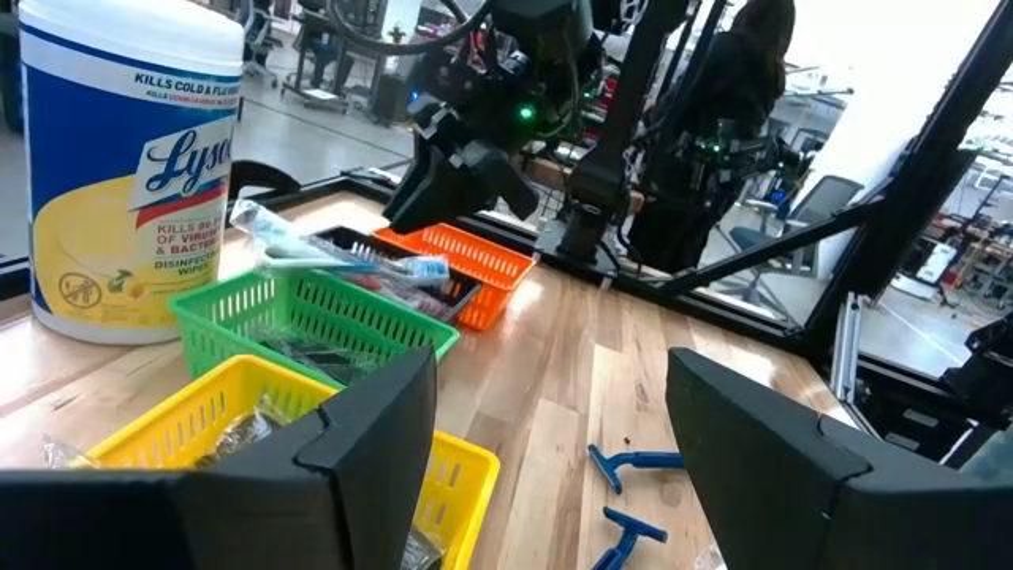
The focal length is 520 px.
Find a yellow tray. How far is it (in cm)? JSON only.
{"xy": [170, 436], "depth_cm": 23.6}
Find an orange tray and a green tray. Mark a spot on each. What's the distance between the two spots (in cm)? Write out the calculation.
Orange tray: at (486, 262), depth ≈ 60.6 cm
Green tray: at (307, 301), depth ≈ 40.5 cm
Gap in the image plane ≈ 13.9 cm
Depth gap = 60.6 - 40.5 = 20.1 cm
Total distance = √(gap in the image plane² + depth gap²) = √(13.9² + 20.1²) = 24.4 cm
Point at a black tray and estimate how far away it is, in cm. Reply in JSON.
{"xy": [459, 290], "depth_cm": 49.2}
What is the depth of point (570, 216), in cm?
78.0
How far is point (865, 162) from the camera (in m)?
2.98
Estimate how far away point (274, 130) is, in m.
3.18
